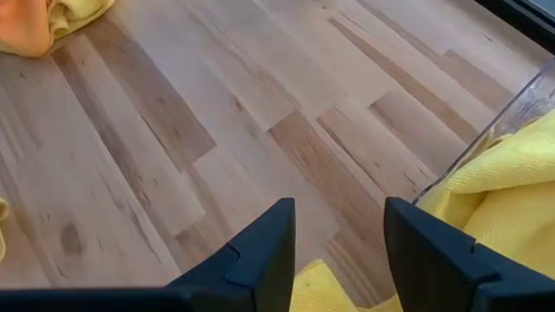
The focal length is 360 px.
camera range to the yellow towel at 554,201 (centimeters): 20
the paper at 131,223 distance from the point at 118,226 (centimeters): Not in the image.
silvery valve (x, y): Silvery valve not found.
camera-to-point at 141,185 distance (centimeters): 35
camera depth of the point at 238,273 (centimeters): 6
